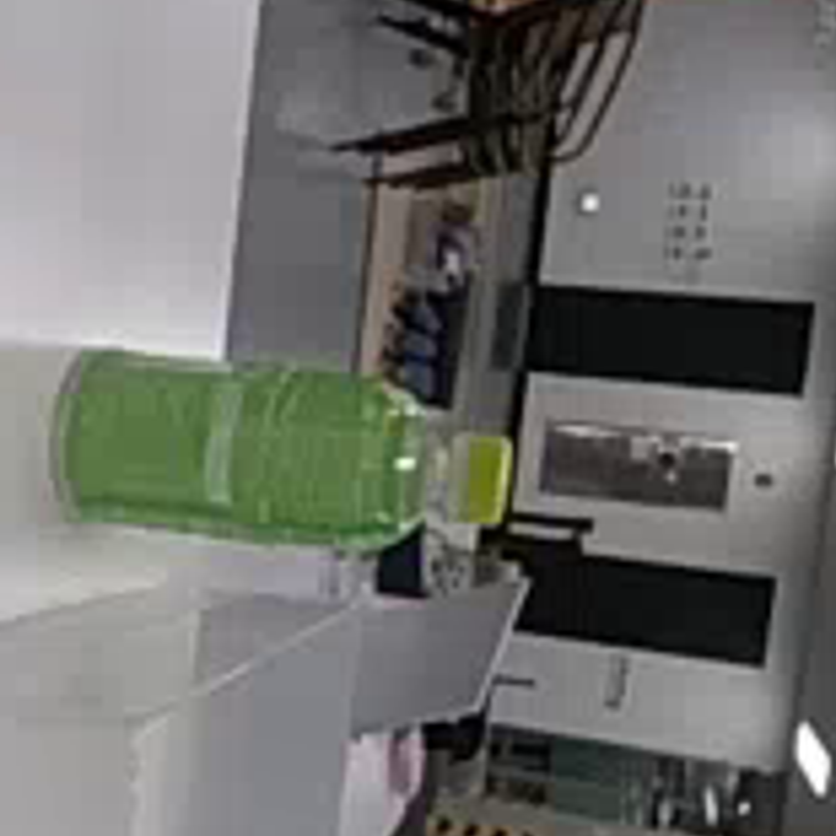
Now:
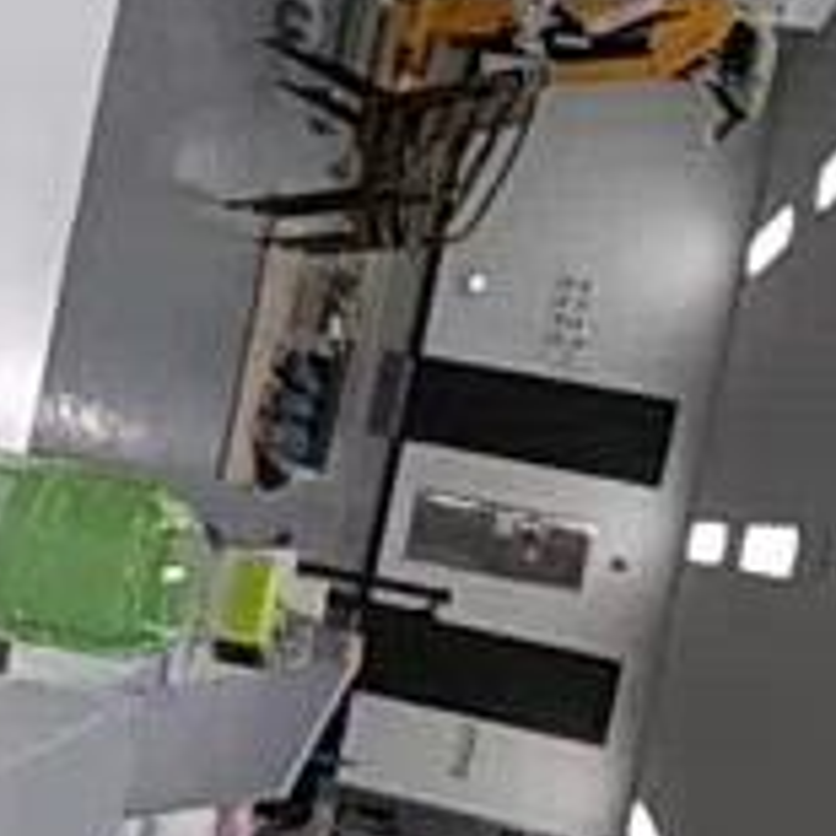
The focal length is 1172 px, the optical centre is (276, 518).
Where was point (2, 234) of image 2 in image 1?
[187, 161]
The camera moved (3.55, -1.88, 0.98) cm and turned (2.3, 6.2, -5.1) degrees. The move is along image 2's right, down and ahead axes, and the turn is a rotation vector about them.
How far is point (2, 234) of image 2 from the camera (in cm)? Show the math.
Match in image 1: (187, 161)
Lens distortion: small
Without the rotation = (187, 161) rotated by (-2.3, -6.2, 5.1) degrees = (90, 196)
Shift in x = 90 - 2 = 88 px
Pixels from centre = 90 - 276 = -186 px
Depth = (focal length · move right - pixels from centre · move ahead) / shift = (1172 · 3.55 - (-186) · 0.98) / 88 = (4160.6 - (-182.28)) / 88 = 4342.88 / 88 = 49.4 cm
